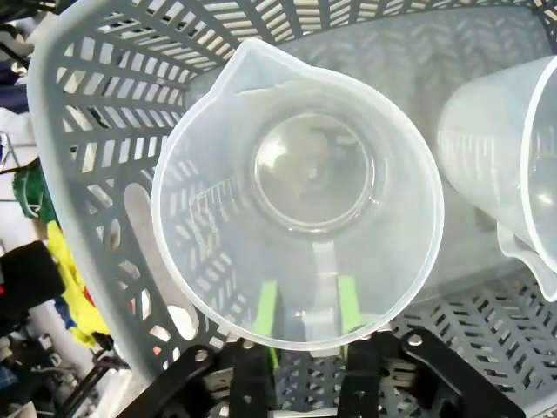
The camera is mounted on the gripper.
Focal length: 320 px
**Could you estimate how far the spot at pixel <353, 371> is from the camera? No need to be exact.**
88 mm

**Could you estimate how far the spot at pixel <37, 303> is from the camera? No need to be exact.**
888 mm

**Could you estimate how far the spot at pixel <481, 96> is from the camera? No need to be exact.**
122 mm

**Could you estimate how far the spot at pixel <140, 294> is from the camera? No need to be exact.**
126 mm

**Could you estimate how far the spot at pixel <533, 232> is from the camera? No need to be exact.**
85 mm

